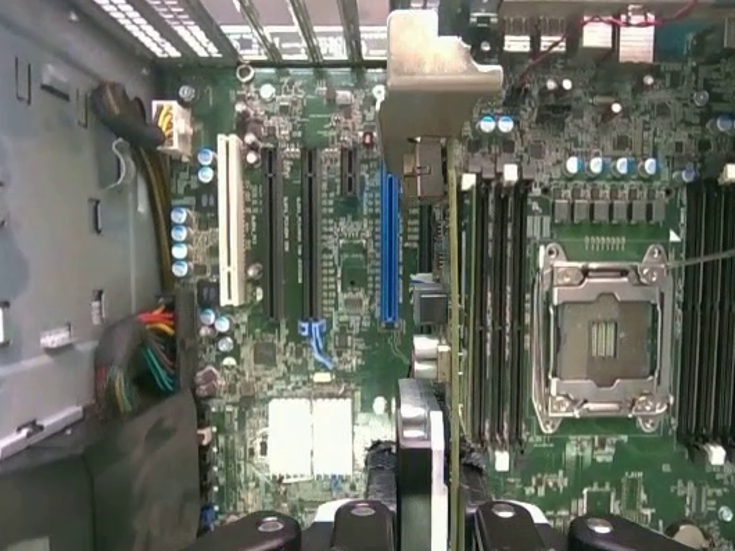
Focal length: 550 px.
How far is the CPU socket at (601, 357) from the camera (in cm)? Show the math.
Real size ≈ 8.3 cm
Endpoints: (600, 417), (604, 263)
Apparent size = √((604 - 600)² + (417 - 263)²) = 154 px
Depth = focal length × real size / apparent size = 550 × 8.3 / 154 = 29.6 cm
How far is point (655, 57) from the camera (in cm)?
28.3
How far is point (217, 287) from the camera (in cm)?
28.5
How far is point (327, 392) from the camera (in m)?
0.294
